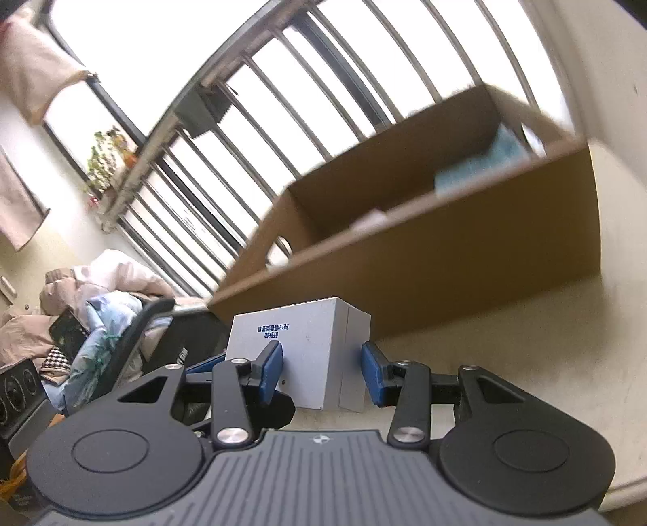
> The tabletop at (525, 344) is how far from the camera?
I'd say 17.5 cm.
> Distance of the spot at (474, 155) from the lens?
About 36.2 cm.
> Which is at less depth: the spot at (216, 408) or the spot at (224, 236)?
The spot at (216, 408).
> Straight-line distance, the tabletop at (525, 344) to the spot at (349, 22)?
It's about 74.8 cm.
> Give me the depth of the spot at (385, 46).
About 55.1 cm from the camera.
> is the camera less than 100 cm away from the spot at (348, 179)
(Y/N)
Y
